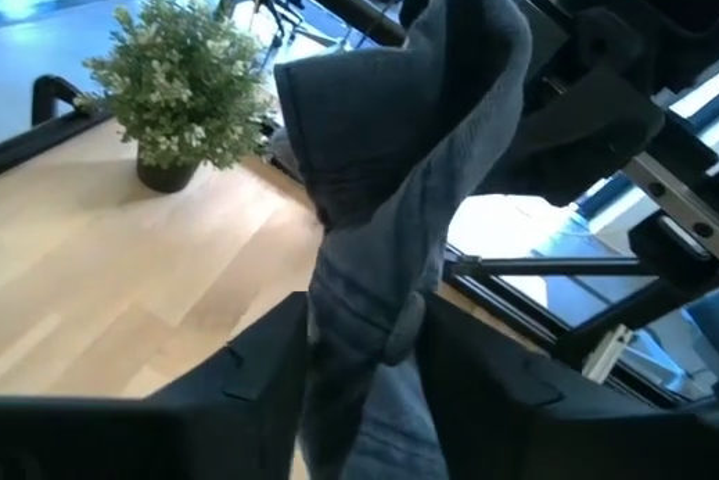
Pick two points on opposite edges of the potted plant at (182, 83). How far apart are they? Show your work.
Physical size ≈ 15.0 cm
Edges: (122, 133), (244, 33)
Size in pixels = √((244 − 122)² + (133 − 33)²) = 158 px
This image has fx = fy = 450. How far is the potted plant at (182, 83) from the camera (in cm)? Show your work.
Depth = focal length × physical size / size in pixels = 450 × 15.0 / 158 = 42.7 cm
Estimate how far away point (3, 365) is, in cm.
35.1
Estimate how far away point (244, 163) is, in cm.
65.9
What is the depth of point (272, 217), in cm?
60.9
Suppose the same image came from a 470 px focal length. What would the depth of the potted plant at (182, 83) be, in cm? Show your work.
Depth = focal length × physical size / size in pixels = 470 × 15.0 / 158 = 44.6 cm
